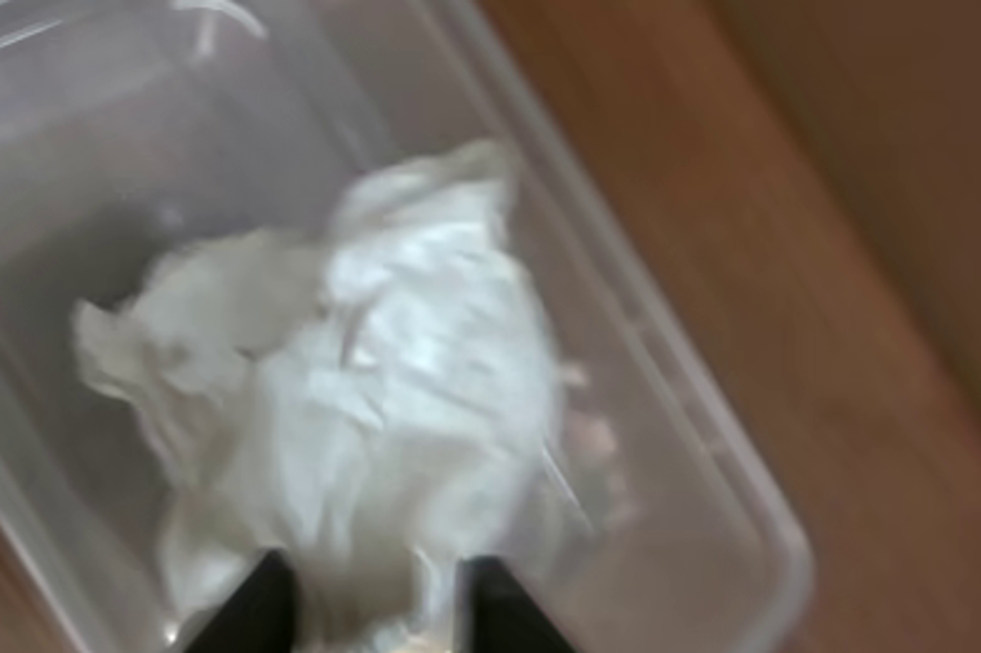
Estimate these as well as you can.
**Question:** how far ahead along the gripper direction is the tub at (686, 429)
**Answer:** 5.5 in

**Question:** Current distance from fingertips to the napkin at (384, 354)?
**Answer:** 1.2 in

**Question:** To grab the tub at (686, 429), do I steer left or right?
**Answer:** right

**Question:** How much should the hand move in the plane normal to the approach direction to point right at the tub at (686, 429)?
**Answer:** right by 3.7 in, down by 2.9 in

